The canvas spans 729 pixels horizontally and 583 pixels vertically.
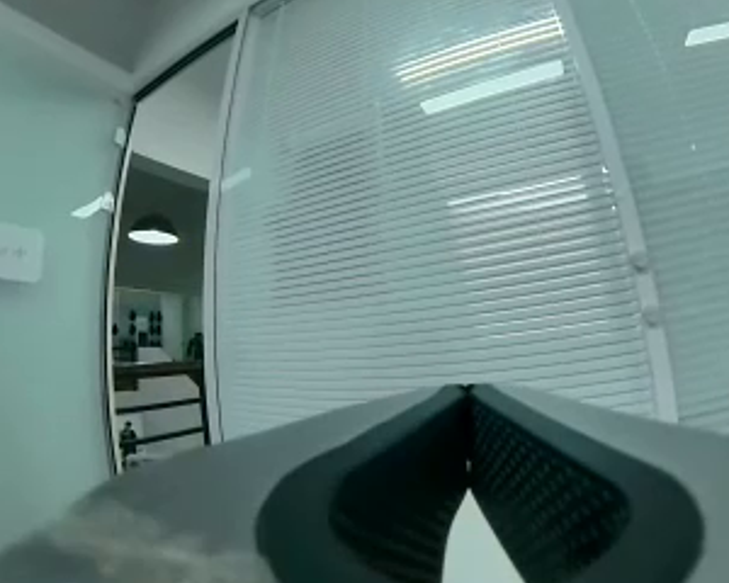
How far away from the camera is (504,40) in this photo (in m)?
0.649

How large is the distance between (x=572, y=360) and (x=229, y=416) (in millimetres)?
907

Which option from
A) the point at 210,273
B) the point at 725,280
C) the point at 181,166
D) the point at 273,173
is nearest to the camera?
the point at 725,280

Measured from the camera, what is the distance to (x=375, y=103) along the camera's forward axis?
83.7 centimetres

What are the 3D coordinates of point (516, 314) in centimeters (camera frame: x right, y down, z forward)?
(27.8, 5.2, 65.6)

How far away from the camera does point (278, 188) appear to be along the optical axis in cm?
99.9

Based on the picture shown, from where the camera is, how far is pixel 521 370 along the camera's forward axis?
651 mm

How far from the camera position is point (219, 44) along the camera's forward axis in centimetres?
126.7

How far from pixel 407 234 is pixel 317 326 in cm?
31.4

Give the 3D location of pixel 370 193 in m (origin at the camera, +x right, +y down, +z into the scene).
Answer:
(0.010, -0.226, 0.835)

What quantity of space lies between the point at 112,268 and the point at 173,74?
0.917 m

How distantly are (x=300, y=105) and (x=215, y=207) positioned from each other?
412 millimetres

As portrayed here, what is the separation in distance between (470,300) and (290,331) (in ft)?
1.529

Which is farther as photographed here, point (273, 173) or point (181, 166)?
point (181, 166)

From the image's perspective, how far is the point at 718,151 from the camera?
42.8 cm

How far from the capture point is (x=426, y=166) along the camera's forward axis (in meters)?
0.759

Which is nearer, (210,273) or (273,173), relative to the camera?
(273,173)

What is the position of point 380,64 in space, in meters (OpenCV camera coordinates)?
(0.021, -0.583, 0.833)

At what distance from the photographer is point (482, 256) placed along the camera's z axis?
2.266 feet

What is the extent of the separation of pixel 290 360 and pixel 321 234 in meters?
0.322

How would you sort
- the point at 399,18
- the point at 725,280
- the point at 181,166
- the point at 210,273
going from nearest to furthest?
the point at 725,280, the point at 399,18, the point at 210,273, the point at 181,166

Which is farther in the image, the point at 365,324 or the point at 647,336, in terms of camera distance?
the point at 365,324

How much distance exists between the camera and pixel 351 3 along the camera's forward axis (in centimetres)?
90.1
